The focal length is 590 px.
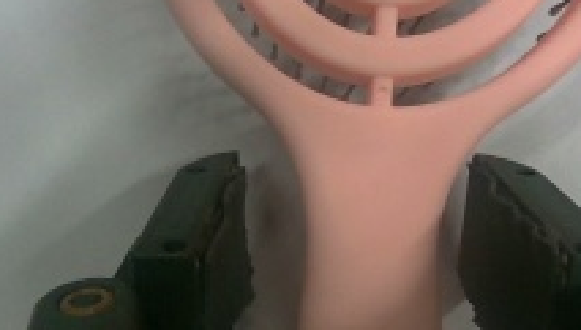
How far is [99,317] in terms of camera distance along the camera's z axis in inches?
2.49

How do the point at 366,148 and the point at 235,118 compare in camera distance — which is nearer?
the point at 366,148

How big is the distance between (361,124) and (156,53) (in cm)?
5.0

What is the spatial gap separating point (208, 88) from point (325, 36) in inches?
1.51

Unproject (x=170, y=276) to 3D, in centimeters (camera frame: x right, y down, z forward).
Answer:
(-1.4, 1.3, 6.7)

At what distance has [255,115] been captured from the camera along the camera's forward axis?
10.8 cm

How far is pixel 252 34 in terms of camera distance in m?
0.108

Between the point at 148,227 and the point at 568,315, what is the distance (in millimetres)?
50

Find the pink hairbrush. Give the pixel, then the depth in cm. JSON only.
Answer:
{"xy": [377, 115], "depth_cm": 7.6}

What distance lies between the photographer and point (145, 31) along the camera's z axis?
11.0cm

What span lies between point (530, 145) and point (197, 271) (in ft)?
0.230

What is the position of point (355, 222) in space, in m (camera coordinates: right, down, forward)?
(0.008, 0.007, 0.074)

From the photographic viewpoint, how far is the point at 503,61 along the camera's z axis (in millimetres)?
106

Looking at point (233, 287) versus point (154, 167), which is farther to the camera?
point (154, 167)

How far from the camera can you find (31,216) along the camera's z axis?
105 mm

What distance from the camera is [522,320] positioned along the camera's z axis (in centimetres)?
7.2

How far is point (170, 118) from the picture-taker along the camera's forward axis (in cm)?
10.8
